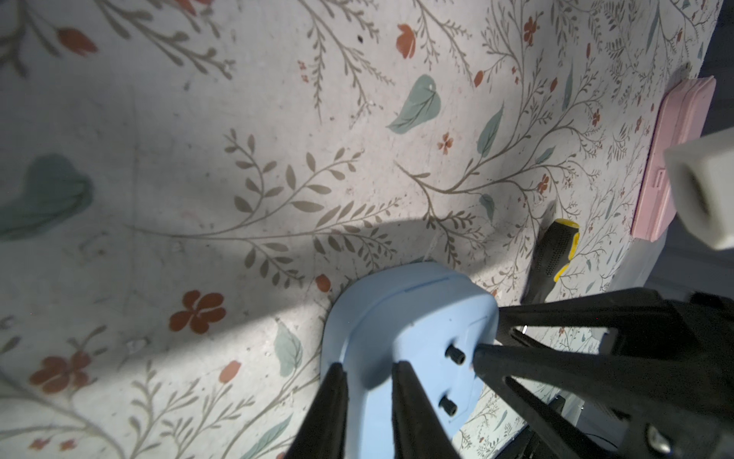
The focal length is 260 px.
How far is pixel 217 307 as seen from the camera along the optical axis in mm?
94

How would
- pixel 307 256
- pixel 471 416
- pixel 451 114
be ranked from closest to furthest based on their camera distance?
pixel 307 256, pixel 451 114, pixel 471 416

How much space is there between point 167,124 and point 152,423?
9.7cm

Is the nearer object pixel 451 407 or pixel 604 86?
pixel 451 407

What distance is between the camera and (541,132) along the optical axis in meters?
0.184

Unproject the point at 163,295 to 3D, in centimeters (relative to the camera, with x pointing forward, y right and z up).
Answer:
(8.4, -6.6, -2.0)

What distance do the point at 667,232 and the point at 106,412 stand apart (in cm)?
71.2

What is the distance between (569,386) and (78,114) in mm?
178

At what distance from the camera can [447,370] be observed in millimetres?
117

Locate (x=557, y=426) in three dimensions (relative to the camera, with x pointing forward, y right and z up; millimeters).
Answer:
(112, 84, -81)

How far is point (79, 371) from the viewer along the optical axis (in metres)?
0.077

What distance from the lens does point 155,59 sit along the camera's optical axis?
2.71 inches

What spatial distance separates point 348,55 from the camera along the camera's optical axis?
0.316ft

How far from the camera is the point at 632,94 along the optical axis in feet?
0.855

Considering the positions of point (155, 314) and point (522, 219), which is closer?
point (155, 314)

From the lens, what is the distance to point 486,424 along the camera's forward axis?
275 mm

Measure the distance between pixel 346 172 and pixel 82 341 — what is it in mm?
98

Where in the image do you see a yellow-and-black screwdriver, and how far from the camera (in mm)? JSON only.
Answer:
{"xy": [554, 254], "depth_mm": 214}
